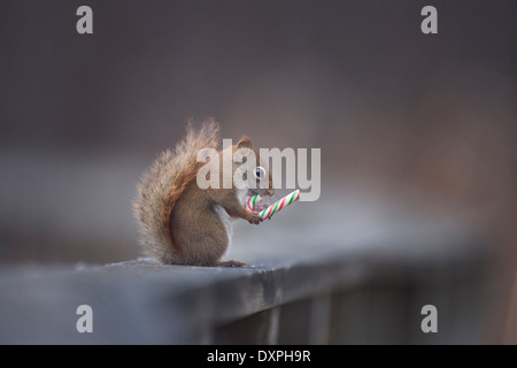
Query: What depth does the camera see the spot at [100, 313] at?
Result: 24.1 in
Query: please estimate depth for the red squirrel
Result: 28.8 in
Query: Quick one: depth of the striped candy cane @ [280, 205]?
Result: 29.2 in
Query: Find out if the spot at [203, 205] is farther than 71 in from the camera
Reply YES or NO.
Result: NO
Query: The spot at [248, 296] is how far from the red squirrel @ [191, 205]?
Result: 4.5 in
